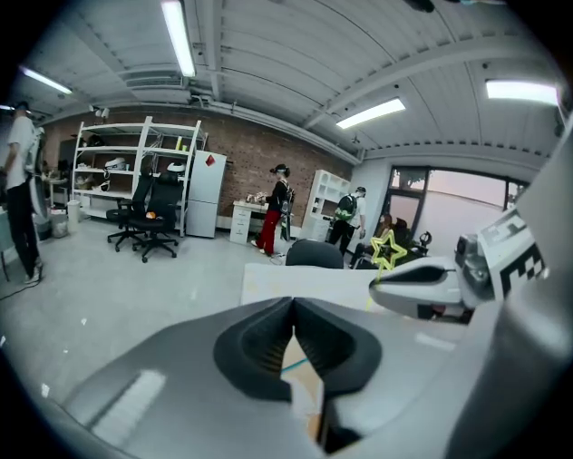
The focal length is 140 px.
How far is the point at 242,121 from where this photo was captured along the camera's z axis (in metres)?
2.431

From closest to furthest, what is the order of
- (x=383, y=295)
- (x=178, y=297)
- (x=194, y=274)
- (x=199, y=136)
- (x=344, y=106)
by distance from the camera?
1. (x=383, y=295)
2. (x=178, y=297)
3. (x=194, y=274)
4. (x=344, y=106)
5. (x=199, y=136)

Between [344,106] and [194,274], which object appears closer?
[194,274]

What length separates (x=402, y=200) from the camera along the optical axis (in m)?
2.528

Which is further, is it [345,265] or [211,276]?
[345,265]

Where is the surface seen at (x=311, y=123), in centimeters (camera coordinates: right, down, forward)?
(49.5, -217.2, 238.9)

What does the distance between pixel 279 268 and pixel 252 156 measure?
292.0 cm

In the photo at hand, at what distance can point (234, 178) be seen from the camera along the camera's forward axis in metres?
2.747

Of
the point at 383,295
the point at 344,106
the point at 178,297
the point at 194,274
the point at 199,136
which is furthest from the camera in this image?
the point at 199,136

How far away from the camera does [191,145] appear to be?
176.4cm

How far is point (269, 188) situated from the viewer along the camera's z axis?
3052mm

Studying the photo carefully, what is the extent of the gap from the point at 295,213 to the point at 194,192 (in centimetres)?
226.1

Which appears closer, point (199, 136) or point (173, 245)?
point (173, 245)

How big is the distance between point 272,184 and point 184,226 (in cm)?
201.8

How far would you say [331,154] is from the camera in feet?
10.761

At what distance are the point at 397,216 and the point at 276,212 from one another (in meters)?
2.714

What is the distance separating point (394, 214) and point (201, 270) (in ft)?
12.561

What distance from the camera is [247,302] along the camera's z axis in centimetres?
29.4

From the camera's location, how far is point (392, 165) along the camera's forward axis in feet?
8.931

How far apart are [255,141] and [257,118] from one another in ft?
1.595

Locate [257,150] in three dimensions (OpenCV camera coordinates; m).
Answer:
(-0.646, -1.722, 2.718)

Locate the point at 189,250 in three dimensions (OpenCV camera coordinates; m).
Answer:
(-1.444, 0.316, 1.815)

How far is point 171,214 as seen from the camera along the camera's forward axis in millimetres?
1600
